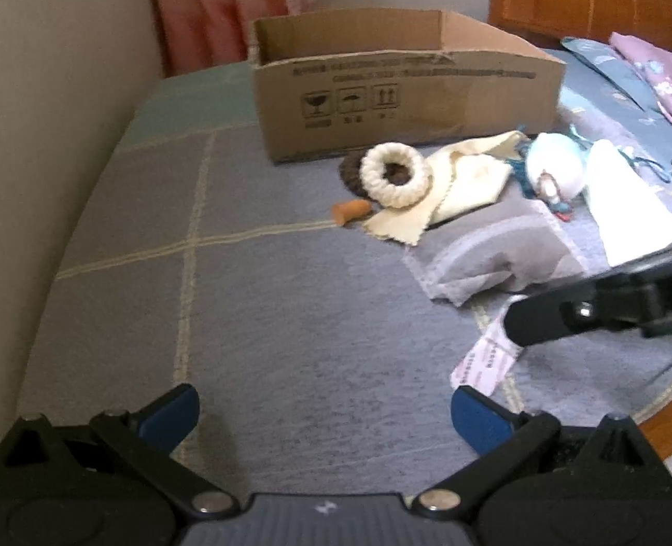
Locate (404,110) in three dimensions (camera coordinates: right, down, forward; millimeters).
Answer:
(50, -119, 262)

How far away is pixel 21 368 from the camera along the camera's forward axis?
6.69 inches

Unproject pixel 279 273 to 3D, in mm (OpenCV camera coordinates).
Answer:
(-30, 0, 206)

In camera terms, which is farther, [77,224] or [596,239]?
[77,224]

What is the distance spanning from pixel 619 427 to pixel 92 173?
407 millimetres

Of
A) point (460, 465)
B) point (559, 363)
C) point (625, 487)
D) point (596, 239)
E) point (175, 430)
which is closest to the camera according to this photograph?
point (625, 487)

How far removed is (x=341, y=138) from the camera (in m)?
0.269

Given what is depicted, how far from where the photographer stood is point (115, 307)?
195mm

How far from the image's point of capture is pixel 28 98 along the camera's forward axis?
0.202m

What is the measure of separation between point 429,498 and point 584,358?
0.489ft

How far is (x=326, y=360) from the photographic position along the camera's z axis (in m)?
0.170

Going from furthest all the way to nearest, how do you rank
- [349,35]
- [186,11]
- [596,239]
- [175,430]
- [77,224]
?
[186,11], [349,35], [77,224], [596,239], [175,430]

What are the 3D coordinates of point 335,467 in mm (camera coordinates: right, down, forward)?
(0, 75, 136)

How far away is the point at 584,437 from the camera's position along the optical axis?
78mm

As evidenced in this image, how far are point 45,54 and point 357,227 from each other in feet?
1.003

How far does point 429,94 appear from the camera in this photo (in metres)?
0.255

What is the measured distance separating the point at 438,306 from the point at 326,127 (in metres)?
0.152

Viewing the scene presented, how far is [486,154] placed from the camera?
0.241 meters

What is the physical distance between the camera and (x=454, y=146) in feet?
0.796

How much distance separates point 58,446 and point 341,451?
0.348 ft

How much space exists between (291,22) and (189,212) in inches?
12.16

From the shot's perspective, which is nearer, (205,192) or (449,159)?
(449,159)
